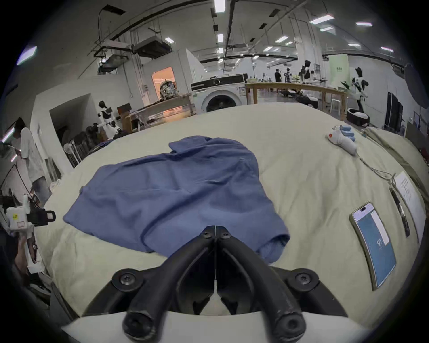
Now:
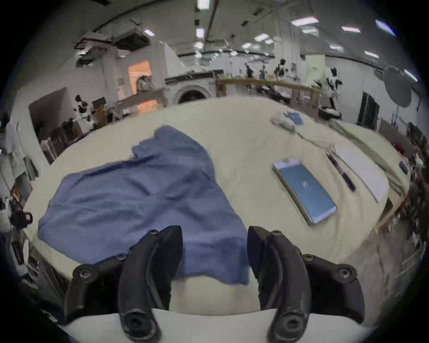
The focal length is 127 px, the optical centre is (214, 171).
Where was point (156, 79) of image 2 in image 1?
[181, 85]
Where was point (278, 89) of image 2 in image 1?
[305, 92]
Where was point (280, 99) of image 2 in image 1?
[308, 103]
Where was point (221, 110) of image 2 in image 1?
[262, 120]
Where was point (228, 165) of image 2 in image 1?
[300, 218]
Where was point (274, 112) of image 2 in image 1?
[322, 123]
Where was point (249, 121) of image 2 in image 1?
[302, 138]
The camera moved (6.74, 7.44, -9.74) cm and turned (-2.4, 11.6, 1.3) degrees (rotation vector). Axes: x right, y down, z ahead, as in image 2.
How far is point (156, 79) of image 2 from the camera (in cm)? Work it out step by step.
Same point in image 1: (181, 85)
Lens distortion: too large to triangulate
Depth ≈ 450.2 cm
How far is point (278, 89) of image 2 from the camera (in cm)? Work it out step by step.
Same point in image 1: (305, 92)
Lens distortion: too large to triangulate
Depth ≈ 322.0 cm
